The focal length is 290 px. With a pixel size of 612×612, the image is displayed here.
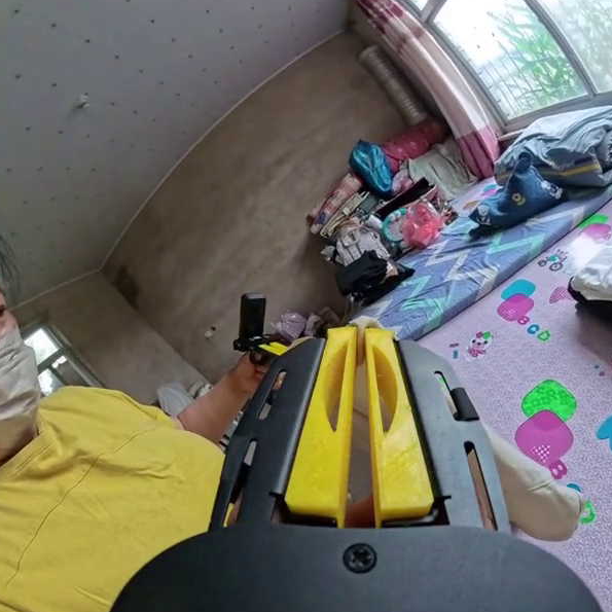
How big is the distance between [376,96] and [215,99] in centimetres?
184.4

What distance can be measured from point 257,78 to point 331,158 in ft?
4.434

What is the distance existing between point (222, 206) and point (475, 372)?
3.419m

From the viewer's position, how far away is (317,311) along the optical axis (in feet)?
12.166

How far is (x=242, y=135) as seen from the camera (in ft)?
10.525

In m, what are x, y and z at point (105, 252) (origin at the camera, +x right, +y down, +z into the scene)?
(-2.888, -0.796, 3.647)

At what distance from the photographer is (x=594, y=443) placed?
35.7 centimetres

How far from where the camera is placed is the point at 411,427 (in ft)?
0.230

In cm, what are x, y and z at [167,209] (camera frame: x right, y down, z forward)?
(-184.2, -126.6, 352.6)

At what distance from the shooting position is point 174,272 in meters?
3.741

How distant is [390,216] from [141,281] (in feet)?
11.326

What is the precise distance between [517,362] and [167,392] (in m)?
3.489

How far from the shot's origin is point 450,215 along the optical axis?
76.56 inches

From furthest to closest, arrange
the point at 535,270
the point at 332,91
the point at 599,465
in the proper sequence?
the point at 332,91 → the point at 535,270 → the point at 599,465

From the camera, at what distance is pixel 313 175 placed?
326.0cm

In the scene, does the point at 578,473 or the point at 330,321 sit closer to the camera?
the point at 578,473

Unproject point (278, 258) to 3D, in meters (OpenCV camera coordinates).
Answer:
(-0.352, -0.583, 3.569)

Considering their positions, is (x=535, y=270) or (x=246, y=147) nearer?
(x=535, y=270)

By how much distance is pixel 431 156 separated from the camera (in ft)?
8.442

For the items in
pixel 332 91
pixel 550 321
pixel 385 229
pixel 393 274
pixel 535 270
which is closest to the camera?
pixel 550 321

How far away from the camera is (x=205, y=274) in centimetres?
370.5

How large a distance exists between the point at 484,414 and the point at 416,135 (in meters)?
3.007

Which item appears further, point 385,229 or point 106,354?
point 106,354
